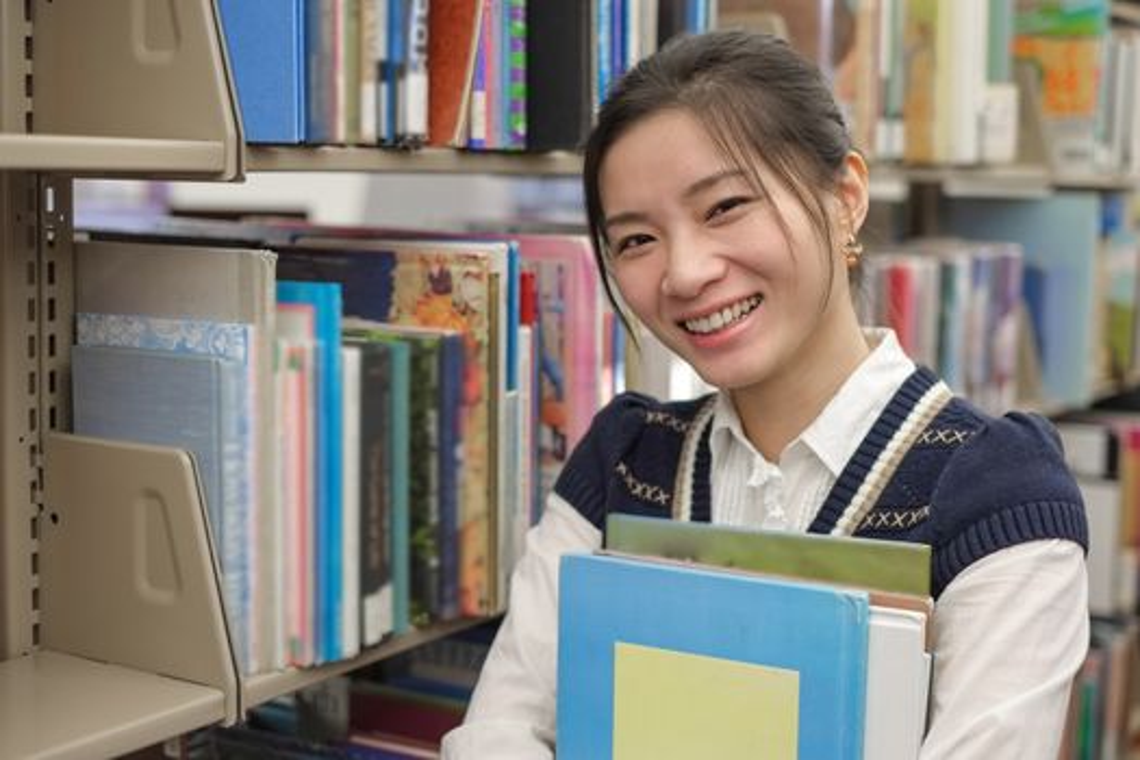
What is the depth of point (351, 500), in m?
1.584
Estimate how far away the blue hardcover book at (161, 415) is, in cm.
151.6
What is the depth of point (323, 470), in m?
1.567
